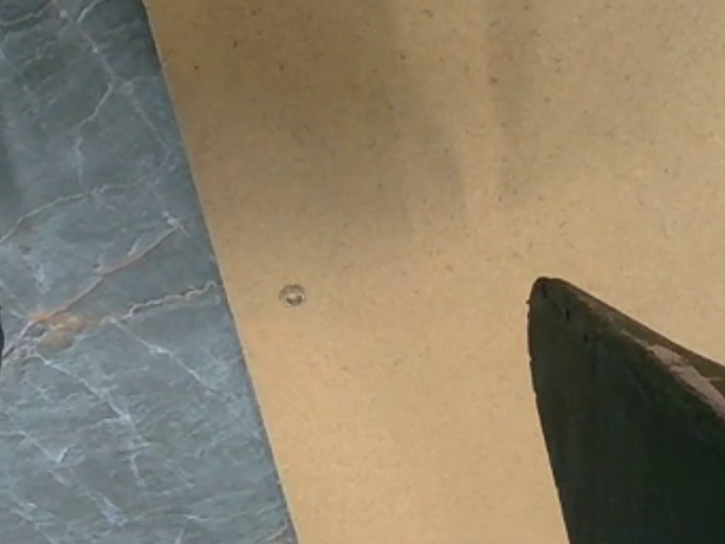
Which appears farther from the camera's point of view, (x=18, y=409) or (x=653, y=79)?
(x=18, y=409)

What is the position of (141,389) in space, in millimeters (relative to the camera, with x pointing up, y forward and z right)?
(-25, 196, -48)

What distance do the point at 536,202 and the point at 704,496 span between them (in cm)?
8.5

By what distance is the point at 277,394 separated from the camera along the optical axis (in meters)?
0.20

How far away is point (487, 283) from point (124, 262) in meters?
0.07

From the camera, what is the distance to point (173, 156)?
0.522ft

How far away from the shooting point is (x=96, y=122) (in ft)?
0.50

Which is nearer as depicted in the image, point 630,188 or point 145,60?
point 145,60

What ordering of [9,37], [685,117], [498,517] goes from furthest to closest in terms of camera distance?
[498,517] → [685,117] → [9,37]

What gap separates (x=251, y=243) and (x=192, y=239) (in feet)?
0.04

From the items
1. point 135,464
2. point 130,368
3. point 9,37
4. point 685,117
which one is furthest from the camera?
point 135,464

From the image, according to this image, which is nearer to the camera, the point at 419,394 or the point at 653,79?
the point at 653,79

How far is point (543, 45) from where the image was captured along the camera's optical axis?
0.15m

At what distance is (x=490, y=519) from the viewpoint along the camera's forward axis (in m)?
0.24

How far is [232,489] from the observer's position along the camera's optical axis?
0.22 metres

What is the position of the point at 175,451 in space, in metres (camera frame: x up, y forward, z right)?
(-0.041, 0.211, -0.043)

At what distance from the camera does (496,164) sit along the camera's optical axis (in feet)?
0.54

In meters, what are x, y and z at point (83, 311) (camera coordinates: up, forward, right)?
(-0.008, 0.180, -0.056)

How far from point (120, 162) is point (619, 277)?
0.10m

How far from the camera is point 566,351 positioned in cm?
13.4

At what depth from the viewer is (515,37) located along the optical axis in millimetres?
150

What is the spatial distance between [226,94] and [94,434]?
94 millimetres

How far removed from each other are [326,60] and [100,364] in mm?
84
